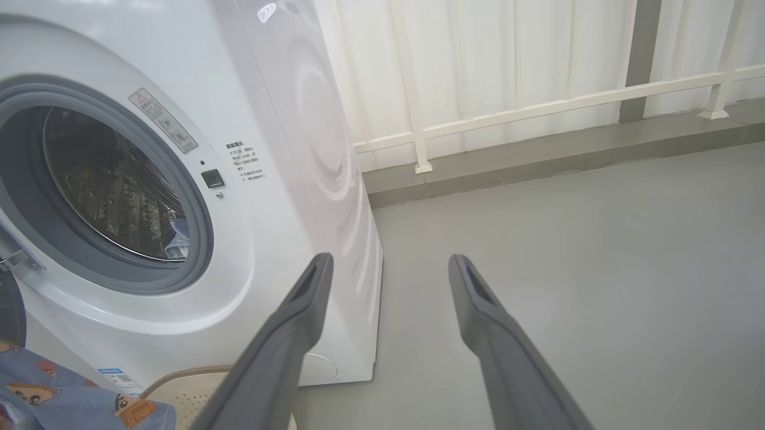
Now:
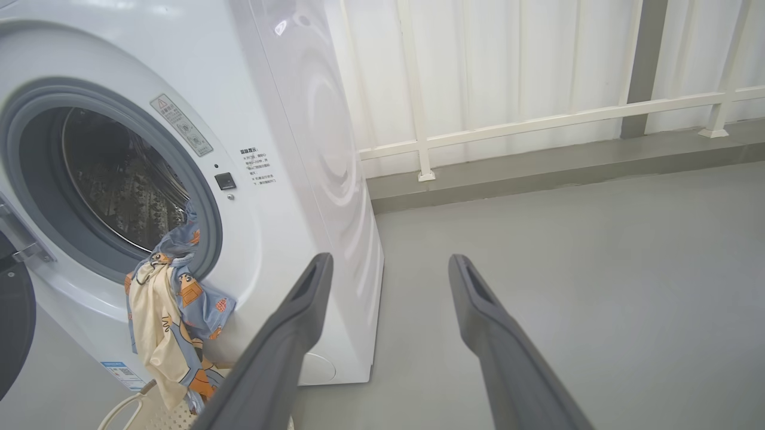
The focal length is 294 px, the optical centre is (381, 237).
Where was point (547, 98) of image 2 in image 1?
[544, 84]
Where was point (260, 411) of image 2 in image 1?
on the gripper
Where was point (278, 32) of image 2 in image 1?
[263, 18]
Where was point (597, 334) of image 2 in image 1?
[603, 323]
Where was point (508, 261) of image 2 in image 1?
[510, 252]
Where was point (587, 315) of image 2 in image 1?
[592, 303]
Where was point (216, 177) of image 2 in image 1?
[203, 174]
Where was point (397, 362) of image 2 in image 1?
[400, 359]
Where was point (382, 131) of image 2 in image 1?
[377, 123]
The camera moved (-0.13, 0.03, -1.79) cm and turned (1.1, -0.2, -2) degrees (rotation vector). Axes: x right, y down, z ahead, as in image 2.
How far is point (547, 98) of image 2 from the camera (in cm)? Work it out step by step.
In image 1: (544, 84)
Lens distortion: small
Corrected for the turn = (544, 84) rotated by (-1.1, 0.2, 2) degrees = (549, 97)
Disparity in x = 549 − 547 = 2 px, too small to triangulate
Depth by eye ≈ 116.3 cm
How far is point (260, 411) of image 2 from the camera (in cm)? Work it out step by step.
In image 1: it moves with the camera, so can't triangulate
Depth by eye ≈ 5.5 cm
